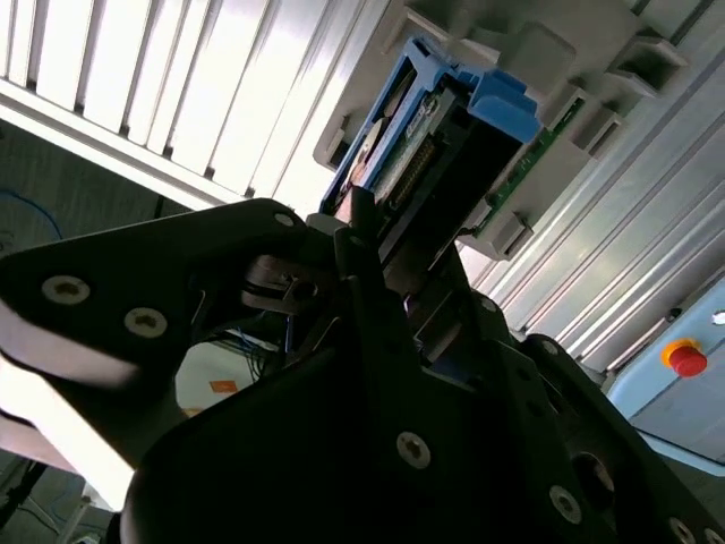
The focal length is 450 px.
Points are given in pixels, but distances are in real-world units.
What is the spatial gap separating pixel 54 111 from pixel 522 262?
445 mm

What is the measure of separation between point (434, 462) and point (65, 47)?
0.434 metres

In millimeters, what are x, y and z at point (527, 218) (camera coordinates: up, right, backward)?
(46, 151, -405)

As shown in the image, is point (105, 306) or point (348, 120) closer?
point (105, 306)

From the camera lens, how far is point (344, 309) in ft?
0.307

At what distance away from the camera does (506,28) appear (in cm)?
32.8

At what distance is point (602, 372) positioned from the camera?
0.506 metres

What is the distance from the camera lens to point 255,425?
0.066 metres

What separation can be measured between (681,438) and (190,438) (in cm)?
61.3

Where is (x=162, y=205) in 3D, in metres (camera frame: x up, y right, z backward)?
(0.185, -0.578, -1.299)

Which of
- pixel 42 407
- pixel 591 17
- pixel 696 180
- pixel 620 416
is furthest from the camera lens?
pixel 696 180

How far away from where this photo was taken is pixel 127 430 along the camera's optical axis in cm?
6.6

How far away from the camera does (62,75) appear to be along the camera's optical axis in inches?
14.47

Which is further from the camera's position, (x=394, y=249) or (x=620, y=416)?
(x=394, y=249)

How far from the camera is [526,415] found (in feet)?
0.270

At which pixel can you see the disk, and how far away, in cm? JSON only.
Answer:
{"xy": [425, 149], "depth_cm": 13.8}

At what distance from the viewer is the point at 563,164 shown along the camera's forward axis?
0.379 meters

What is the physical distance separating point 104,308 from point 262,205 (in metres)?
0.049
